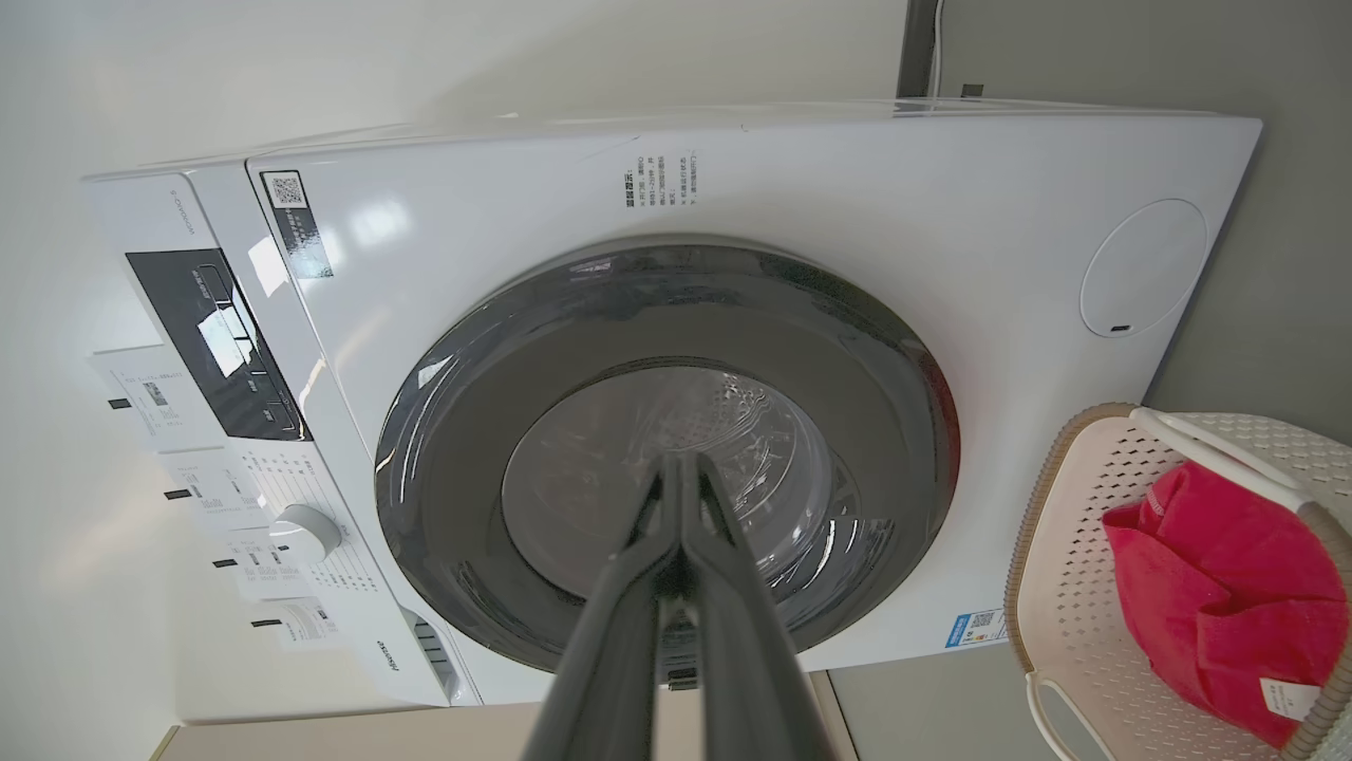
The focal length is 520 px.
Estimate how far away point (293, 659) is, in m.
1.413
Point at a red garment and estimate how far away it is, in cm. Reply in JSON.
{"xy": [1232, 595], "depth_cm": 37.1}
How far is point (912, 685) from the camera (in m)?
1.110
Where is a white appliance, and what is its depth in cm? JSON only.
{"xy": [828, 289], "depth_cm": 36.7}
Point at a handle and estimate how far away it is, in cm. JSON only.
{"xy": [1189, 440], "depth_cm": 33.3}
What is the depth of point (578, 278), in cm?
34.6
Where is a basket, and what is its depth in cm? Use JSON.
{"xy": [1124, 442], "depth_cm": 41.9}
